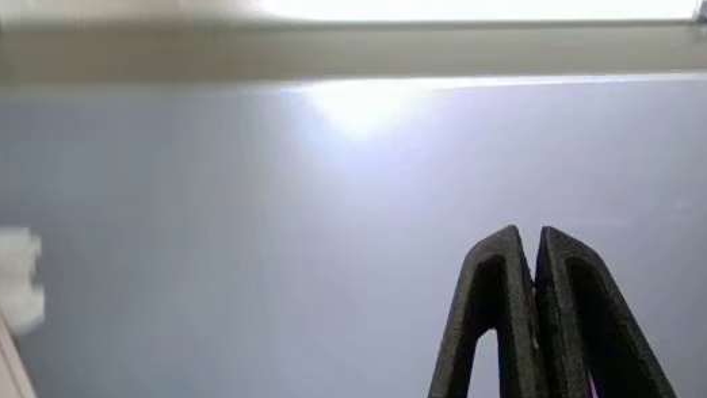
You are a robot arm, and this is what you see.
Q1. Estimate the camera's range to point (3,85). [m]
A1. 0.488 m

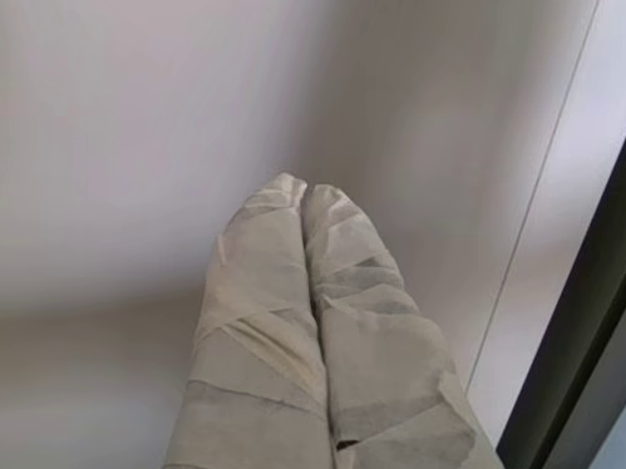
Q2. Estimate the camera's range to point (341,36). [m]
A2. 0.469 m

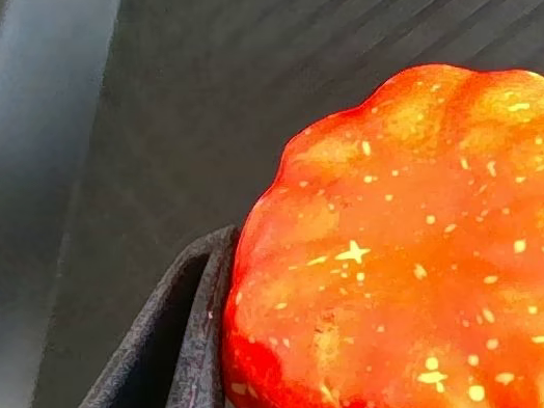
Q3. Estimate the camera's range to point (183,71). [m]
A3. 0.234 m

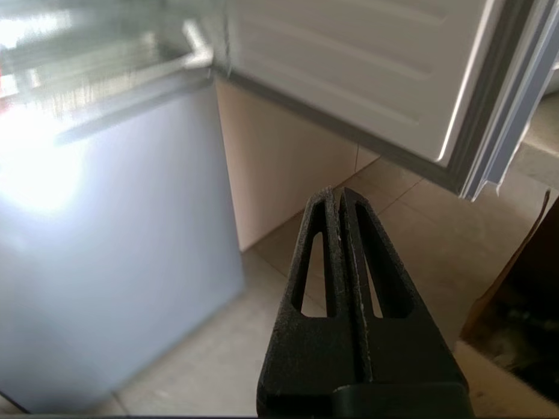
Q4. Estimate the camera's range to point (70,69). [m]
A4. 0.600 m

